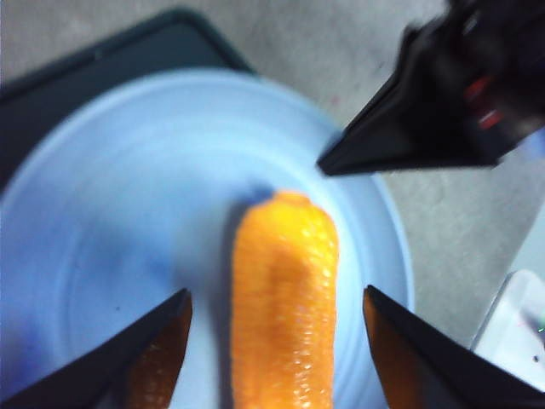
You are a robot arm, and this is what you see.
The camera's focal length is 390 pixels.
> How far from the tips of my gripper is the corn at 277,279, in inches?
3.3
